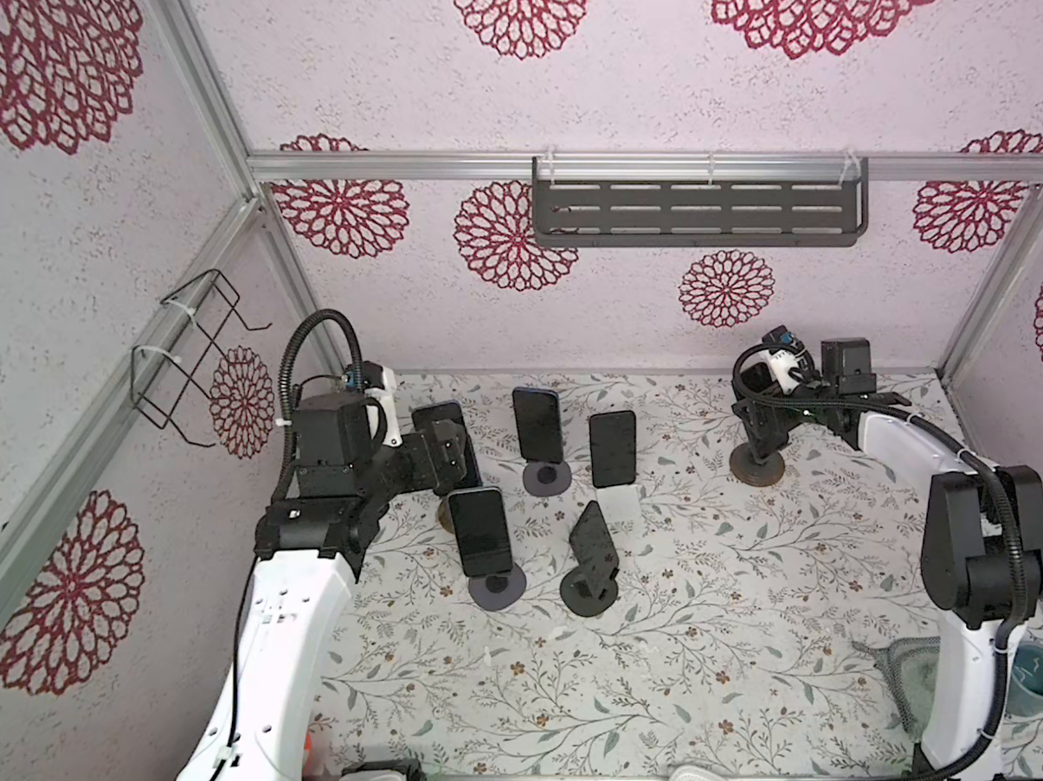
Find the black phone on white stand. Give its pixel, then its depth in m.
(610, 428), 0.960 m
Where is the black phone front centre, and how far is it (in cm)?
(598, 555), 102.6 cm
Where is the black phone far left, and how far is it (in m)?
(470, 468), 0.977 m
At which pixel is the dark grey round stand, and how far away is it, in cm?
(587, 591), 88.5 cm
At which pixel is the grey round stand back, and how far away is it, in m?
(545, 480), 1.084 m
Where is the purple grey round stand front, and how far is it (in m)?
(493, 592), 0.952 m
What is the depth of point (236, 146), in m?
0.905
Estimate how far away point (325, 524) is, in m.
0.522
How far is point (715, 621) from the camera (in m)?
0.928
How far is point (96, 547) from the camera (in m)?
0.698
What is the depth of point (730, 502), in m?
1.053
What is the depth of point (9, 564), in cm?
56.4
